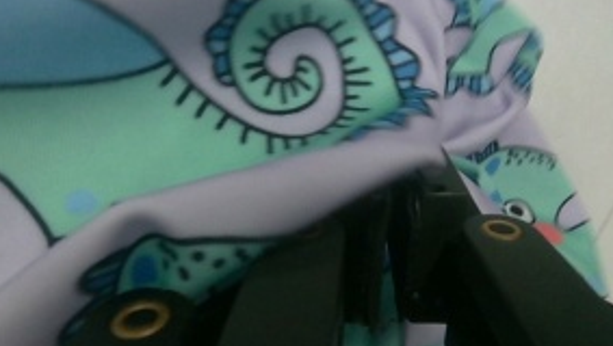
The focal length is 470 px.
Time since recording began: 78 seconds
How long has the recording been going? 78 seconds
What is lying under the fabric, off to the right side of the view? A pale, off-white surface
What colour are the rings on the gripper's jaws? The rings are a brassy gold colour.
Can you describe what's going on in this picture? A close-up view shows a rumpled cloth printed with cartoon creatures, bunched up around the dark jaws of a gripper. A plain pale surface is visible at the right. The image is somewhat blurry and the area between the jaws is in shadow.
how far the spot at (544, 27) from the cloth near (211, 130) About 15 centimetres, straight-line.
